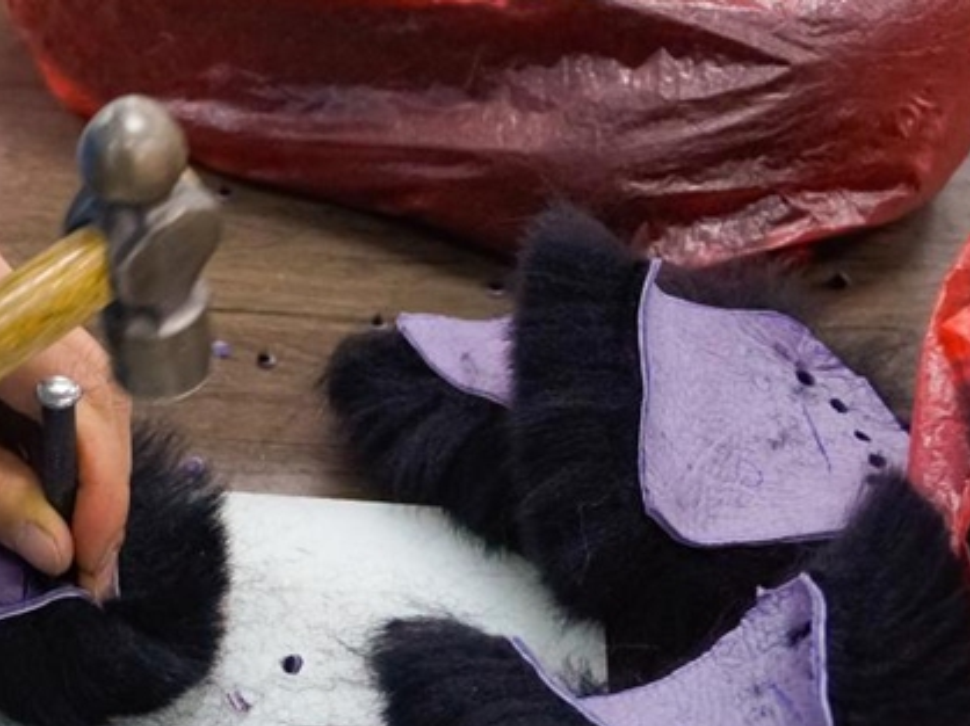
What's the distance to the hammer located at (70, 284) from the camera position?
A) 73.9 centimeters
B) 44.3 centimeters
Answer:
A
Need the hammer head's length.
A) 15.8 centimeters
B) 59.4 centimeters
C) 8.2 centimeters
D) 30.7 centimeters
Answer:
C
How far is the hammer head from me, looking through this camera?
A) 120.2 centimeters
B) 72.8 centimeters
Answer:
B
